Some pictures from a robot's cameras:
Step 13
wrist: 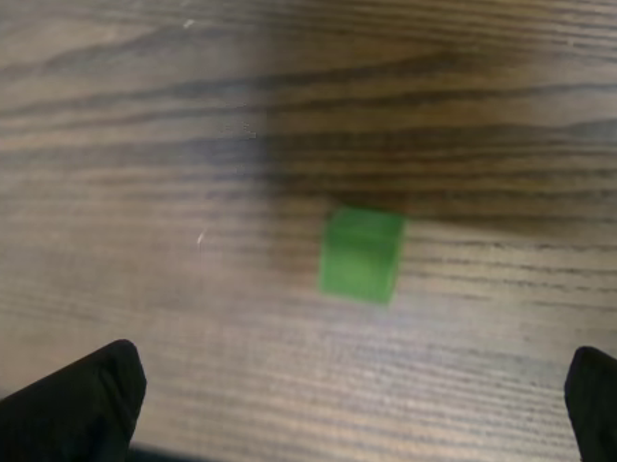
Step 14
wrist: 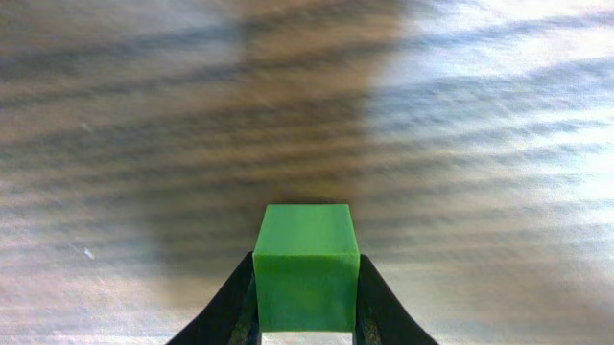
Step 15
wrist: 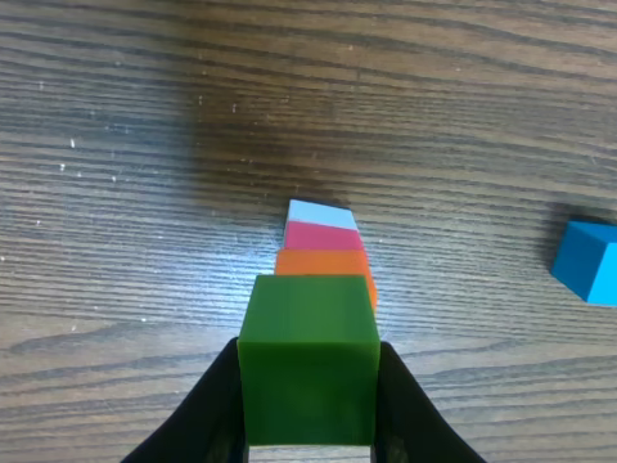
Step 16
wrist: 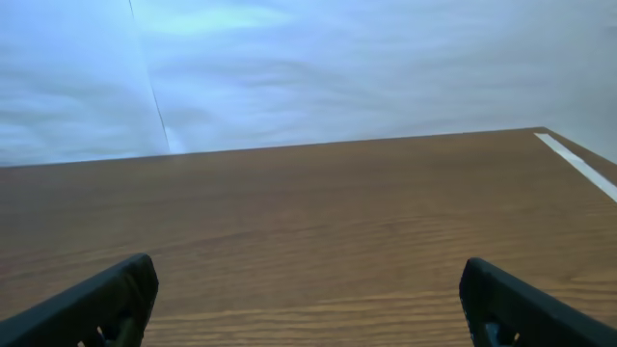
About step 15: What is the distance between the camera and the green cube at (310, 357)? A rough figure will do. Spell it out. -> eight centimetres
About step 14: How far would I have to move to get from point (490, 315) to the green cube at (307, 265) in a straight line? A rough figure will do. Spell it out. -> nine centimetres
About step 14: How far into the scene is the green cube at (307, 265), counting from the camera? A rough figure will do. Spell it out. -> eight centimetres
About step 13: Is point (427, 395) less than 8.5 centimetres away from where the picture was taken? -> no
